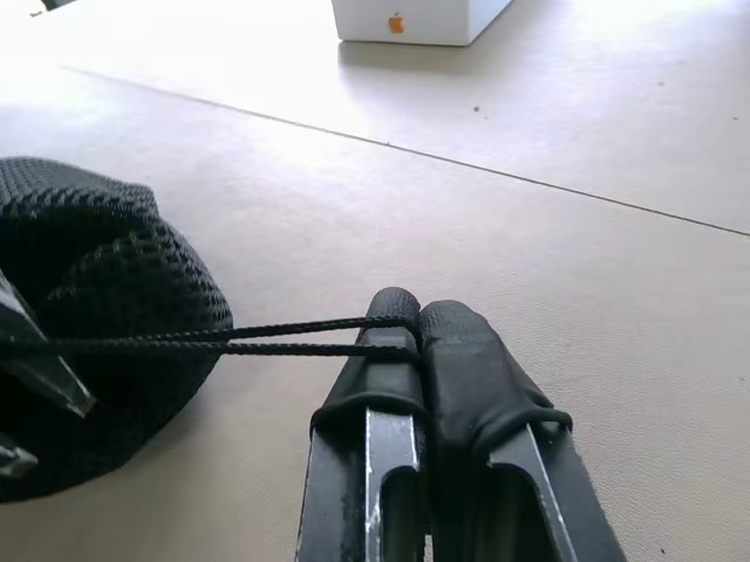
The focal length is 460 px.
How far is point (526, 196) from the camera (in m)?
0.185
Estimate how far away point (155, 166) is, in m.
0.259
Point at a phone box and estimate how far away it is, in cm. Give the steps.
Location: (416, 18)
Edge pixels: (335, 23), (490, 23)
Apparent size = 490 - 335 = 155 px
Real size ≈ 10.3 cm
Depth = focal length × real size / apparent size = 460 × 10.3 / 155 = 30.6 cm
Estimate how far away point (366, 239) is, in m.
0.186
